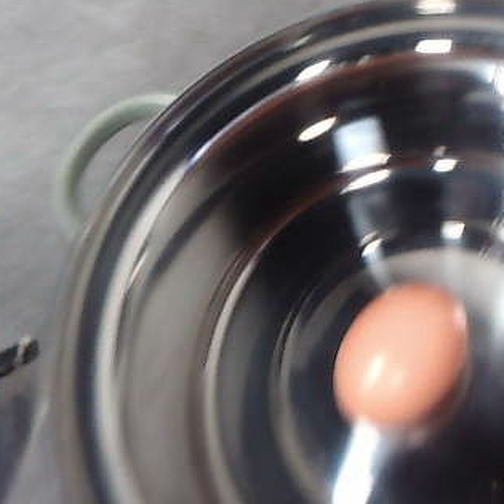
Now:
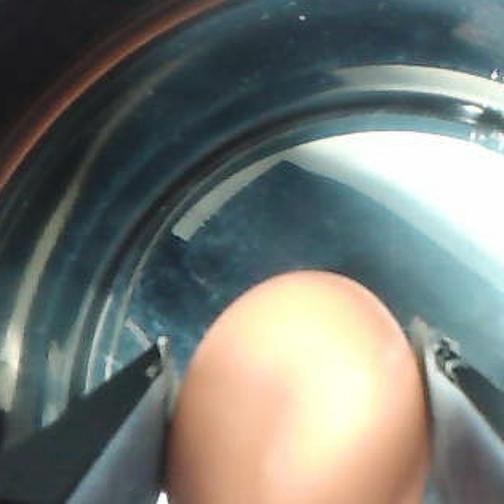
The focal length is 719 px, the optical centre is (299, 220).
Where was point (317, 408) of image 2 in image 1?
[389, 332]
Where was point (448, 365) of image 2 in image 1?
on the gripper
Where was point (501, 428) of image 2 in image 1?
on the gripper
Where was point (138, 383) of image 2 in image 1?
on the gripper
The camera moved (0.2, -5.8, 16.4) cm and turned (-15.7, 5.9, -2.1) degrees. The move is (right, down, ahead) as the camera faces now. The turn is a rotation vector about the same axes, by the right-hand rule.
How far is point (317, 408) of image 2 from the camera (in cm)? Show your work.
Same point in image 1: (389, 332)
Lens distortion: small
Corrected for the turn = (389, 332) rotated by (15.7, -5.9, 2.1) degrees = (313, 135)
Disparity in y = 135 - 408 = -273 px
Pixels from centre = 135 - 220 = -85 px
Depth = (focal length * move down - pixels from centre * move ahead) / disparity = (719 * (-5.8) - (-85) * 16.4) / (-273) = (-4170.2 - (-1394)) / (-273) = -2776.2 / (-273) = 10.2 cm
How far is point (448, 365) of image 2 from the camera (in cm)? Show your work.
Same point in image 1: it moves with the camera, so can't triangulate
Depth ~ 11.9 cm
